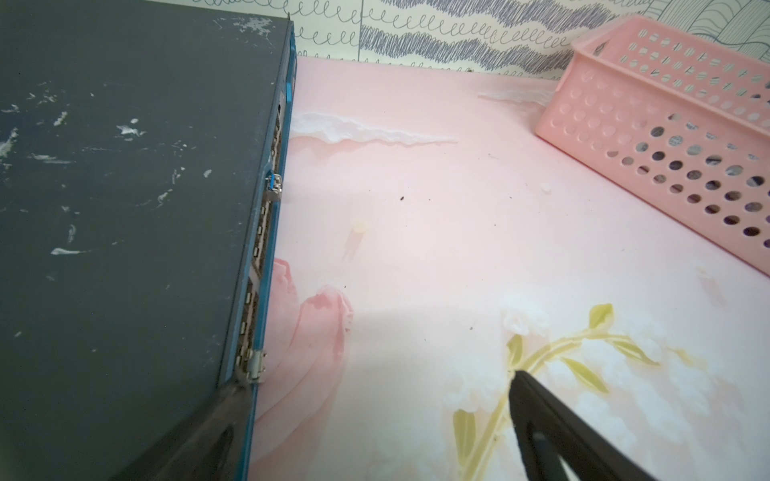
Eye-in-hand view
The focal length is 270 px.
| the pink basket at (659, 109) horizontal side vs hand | right |
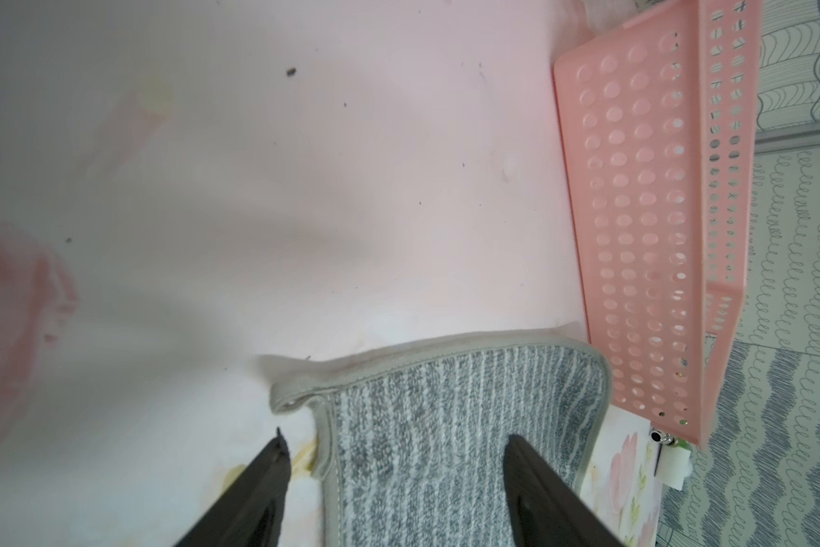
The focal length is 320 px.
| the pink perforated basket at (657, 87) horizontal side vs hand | right |
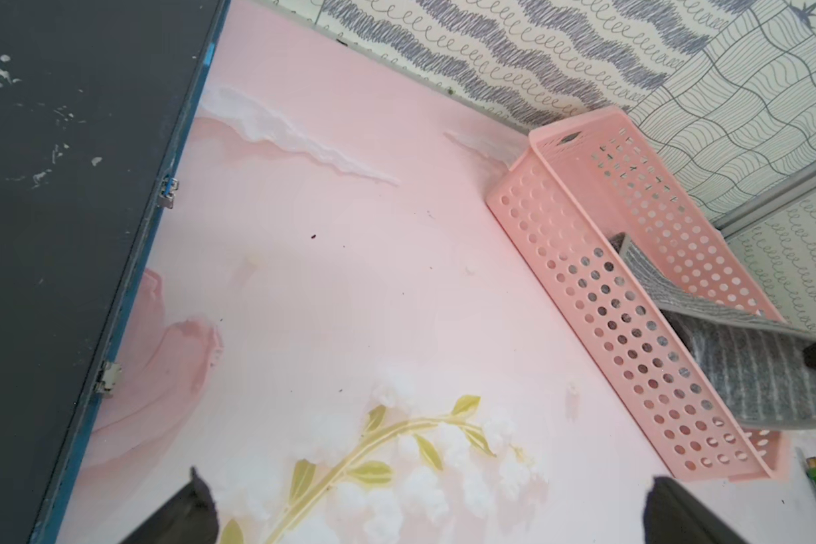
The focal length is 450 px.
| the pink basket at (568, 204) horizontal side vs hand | right |
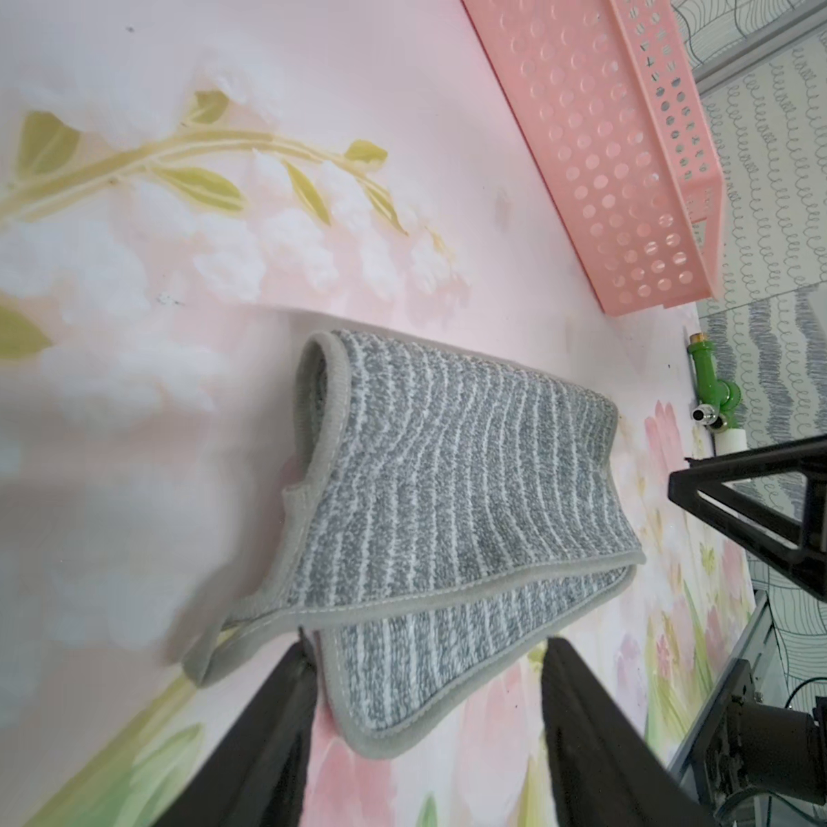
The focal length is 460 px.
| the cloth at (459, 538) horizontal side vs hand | right |
